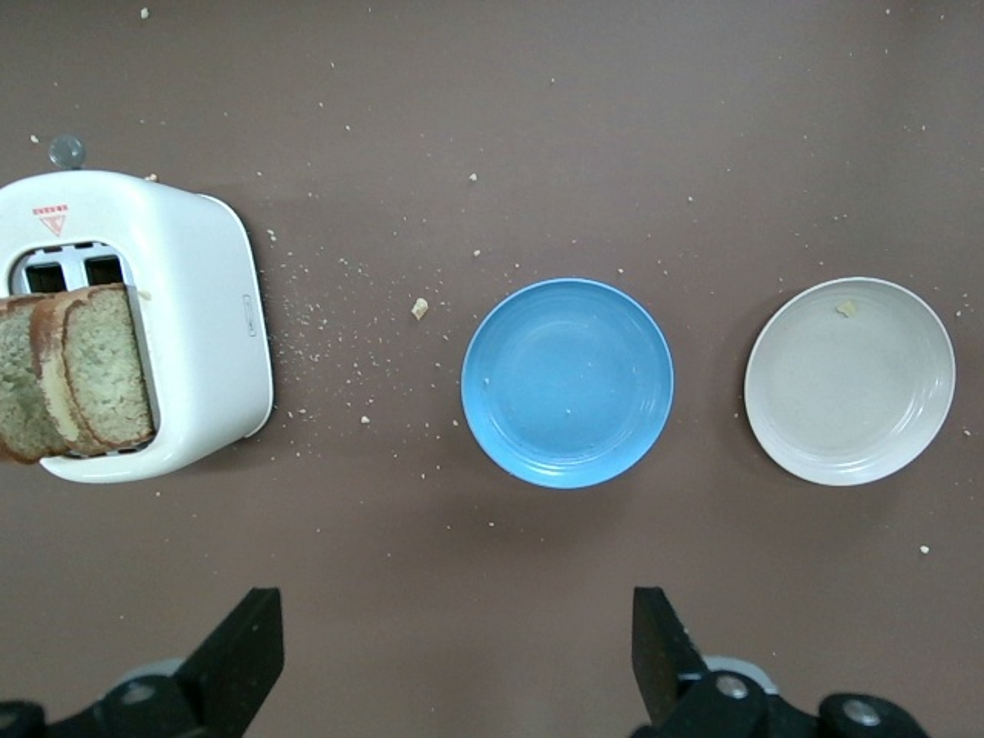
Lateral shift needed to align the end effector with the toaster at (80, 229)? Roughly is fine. Close to 0.28 m to the left.
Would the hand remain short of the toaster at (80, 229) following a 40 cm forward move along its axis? no
